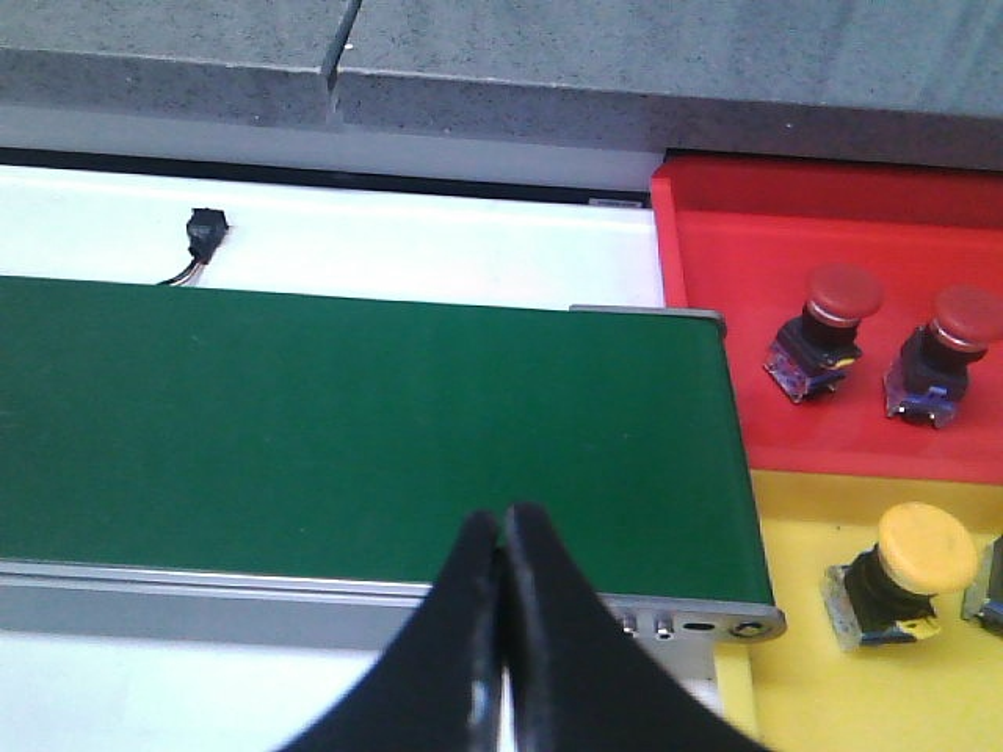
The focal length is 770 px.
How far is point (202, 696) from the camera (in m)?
0.33
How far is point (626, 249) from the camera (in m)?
0.53
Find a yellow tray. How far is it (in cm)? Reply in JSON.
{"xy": [925, 696], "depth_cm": 33.8}
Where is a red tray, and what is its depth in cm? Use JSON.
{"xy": [746, 226], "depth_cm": 54.1}
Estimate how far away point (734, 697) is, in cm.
31.1
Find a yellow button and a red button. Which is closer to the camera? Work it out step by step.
Yellow button: at (928, 555), depth ~ 29.9 cm
Red button: at (843, 290), depth ~ 39.3 cm
Comparison: 29.9 < 39.3
Closer: yellow button
